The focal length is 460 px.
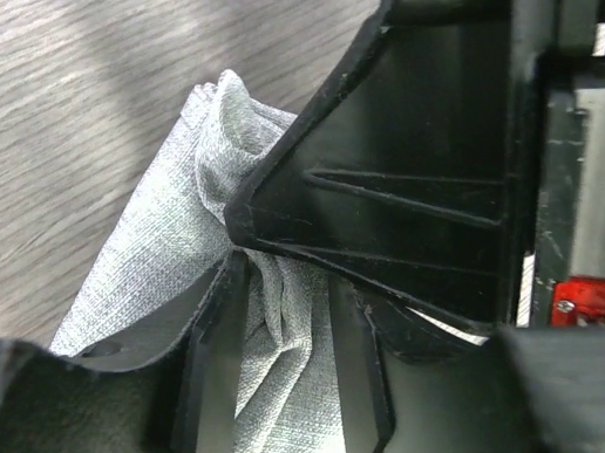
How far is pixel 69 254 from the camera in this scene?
0.454 ft

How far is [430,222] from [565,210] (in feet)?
0.105

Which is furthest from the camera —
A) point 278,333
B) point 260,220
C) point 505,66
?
point 278,333

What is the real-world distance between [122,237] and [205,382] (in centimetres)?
6.6

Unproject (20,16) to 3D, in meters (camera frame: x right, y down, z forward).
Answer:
(-0.080, -0.059, 0.125)

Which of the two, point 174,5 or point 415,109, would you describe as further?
point 174,5

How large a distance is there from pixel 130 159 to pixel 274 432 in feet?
0.327

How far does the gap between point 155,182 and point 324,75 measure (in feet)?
0.235

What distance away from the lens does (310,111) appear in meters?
0.099

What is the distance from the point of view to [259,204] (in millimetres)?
121

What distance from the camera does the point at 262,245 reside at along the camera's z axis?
0.127 metres

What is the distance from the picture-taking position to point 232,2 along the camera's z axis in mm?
148

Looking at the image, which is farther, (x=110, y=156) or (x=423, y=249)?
(x=110, y=156)

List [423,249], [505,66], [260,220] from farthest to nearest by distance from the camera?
[260,220] > [423,249] > [505,66]

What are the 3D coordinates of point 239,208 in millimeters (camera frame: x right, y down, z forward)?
(-17, -5, 125)

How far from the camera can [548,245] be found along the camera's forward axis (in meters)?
0.069

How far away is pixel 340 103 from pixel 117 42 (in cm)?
8.2

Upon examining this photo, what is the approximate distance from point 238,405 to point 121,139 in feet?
0.299

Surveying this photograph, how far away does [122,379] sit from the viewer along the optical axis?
0.047 meters

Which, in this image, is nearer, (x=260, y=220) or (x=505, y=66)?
(x=505, y=66)

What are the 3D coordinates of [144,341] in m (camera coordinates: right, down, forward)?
(-0.027, 0.020, 0.079)

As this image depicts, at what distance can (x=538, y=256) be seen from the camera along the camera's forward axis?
7.1 centimetres

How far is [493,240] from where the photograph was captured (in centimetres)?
8.9
